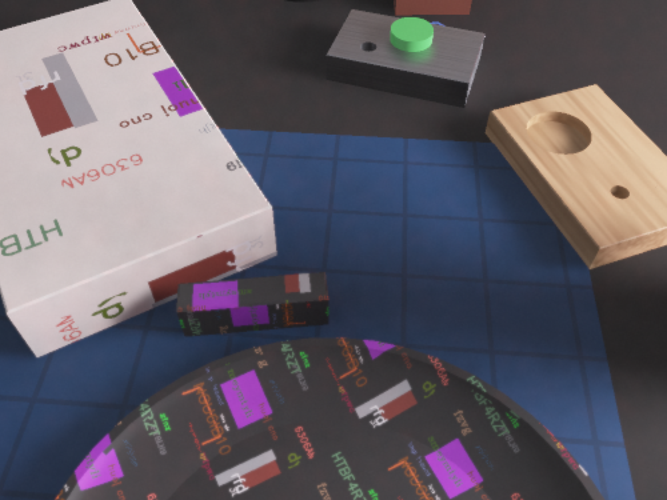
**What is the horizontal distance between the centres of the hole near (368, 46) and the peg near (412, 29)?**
2.3 centimetres

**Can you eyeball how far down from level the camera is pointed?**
51 degrees

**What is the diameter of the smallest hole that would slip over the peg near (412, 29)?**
2.2 centimetres

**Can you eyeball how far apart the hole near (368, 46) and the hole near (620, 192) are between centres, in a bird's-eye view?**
14.5 centimetres

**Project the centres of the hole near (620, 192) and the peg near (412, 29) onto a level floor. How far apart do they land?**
13.5 centimetres

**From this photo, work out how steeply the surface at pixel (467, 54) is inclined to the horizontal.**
0 degrees

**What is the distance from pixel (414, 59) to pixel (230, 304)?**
17.2 centimetres

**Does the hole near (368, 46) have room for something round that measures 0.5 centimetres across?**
Yes

